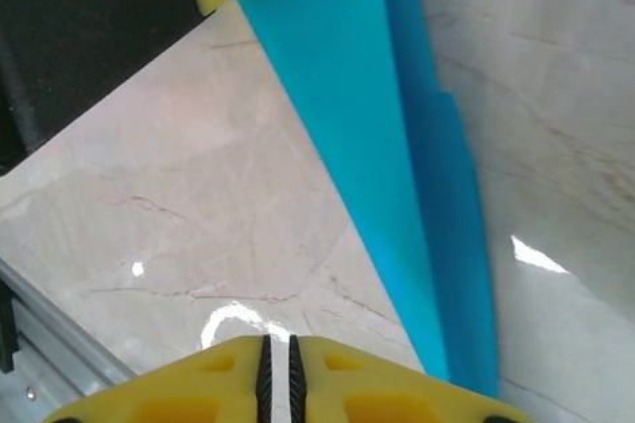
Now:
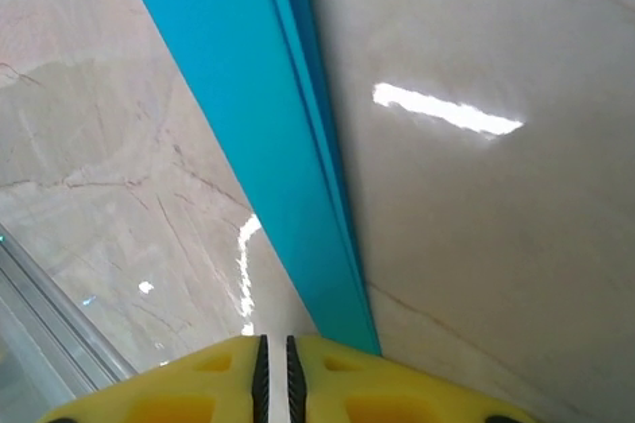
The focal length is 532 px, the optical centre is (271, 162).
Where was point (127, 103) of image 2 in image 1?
[287, 243]
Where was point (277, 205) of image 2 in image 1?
[426, 322]
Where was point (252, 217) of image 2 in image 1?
[399, 328]
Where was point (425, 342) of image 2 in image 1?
[533, 410]
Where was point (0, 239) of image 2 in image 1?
[67, 337]
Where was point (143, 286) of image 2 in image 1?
hidden
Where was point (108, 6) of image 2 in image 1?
[286, 180]
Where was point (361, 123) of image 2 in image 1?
[497, 277]
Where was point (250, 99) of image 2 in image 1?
[416, 256]
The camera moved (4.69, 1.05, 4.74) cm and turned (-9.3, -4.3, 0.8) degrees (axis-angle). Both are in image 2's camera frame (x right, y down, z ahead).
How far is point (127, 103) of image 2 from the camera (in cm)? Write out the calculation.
Same point in image 1: (287, 243)
Lens distortion: small
Corrected for the turn = (287, 243) rotated by (9.3, 4.3, -0.8) degrees = (327, 156)
Shift in x = 327 − 127 = 200 px
Pixels from centre = 327 − 271 = 56 px
Depth = (focal length × move right − pixels from centre × move ahead) ÷ shift = (532 × 4.69 − 56 × 4.74) ÷ 200 = (2495.08 − 265.44) ÷ 200 = 2229.64 ÷ 200 = 11.1 cm
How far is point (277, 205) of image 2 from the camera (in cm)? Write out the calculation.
Same point in image 1: (426, 322)
Lens distortion: small
Corrected for the turn = (426, 322) rotated by (9.3, 4.3, -0.8) degrees = (466, 232)
Shift in x = 466 − 277 = 189 px
Pixels from centre = 466 − 271 = 195 px
Depth = (focal length × move right − pixels from centre × move ahead) ÷ shift = (532 × 4.69 − 195 × 4.74) ÷ 189 = (2495.08 − 924.3) ÷ 189 = 1570.78 ÷ 189 = 8.3 cm
